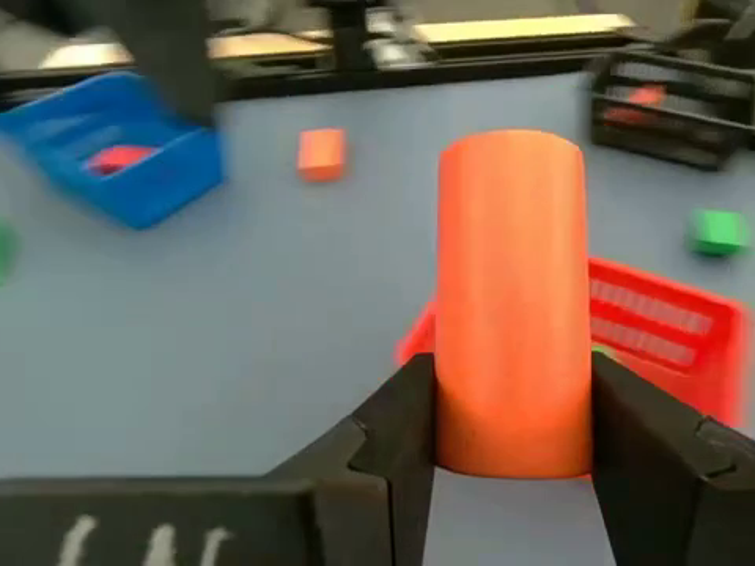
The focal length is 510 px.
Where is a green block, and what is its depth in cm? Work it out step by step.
Location: (721, 233)
Opposite edges: (692, 233), (747, 233)
Apparent size = 747 - 692 = 55 px
Physical size ≈ 3.7 cm
Distance from the camera = focal length * physical size / apparent size = 510 * 3.7 / 55 = 34.3 cm
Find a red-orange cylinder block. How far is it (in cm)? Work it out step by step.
Location: (513, 425)
Opposite edges: (513, 131), (513, 477)
Apparent size = 477 - 131 = 346 px
Physical size ≈ 6.3 cm
Distance from the camera = focal length * physical size / apparent size = 510 * 6.3 / 346 = 9.3 cm
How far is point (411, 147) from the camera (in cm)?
47.1
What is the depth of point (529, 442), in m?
0.09
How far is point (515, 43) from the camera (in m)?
0.60
